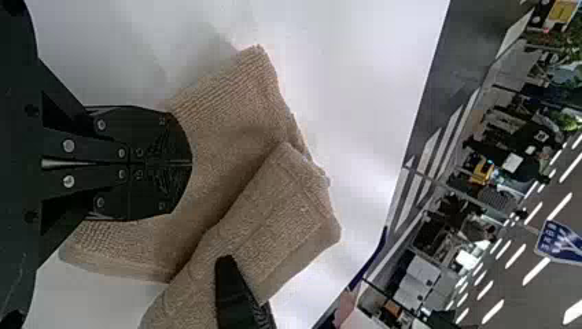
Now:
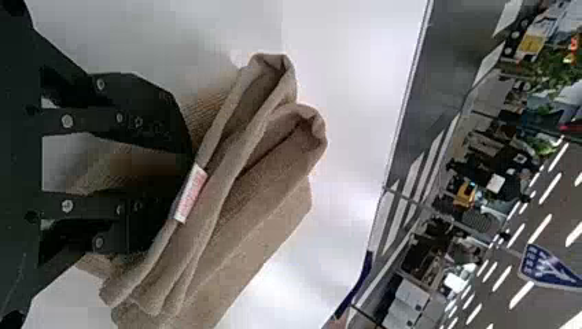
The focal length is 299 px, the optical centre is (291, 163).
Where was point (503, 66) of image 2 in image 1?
[529, 37]
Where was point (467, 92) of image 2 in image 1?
[489, 65]
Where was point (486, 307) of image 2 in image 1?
[498, 284]
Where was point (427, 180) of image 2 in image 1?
[443, 157]
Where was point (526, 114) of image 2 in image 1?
[551, 88]
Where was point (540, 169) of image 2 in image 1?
[562, 146]
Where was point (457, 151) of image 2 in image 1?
[475, 128]
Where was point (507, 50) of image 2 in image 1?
[535, 18]
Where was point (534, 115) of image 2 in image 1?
[560, 89]
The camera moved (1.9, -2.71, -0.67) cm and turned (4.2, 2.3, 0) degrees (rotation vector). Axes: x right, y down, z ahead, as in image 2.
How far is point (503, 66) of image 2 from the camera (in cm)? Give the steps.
In image 1: (529, 37)
Lens distortion: small
Corrected for the turn = (529, 37) rotated by (-4.2, -2.3, 0) degrees = (504, 65)
Disparity in x = 504 - 503 = 1 px, too small to triangulate
Depth by eye ≈ 698.6 cm
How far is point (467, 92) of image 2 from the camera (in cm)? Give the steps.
In image 1: (489, 65)
Lens distortion: small
Corrected for the turn = (489, 65) rotated by (-4.2, -2.3, 0) degrees = (468, 91)
Disparity in x = 468 - 467 = 1 px, too small to triangulate
Depth by eye ≈ 543.5 cm
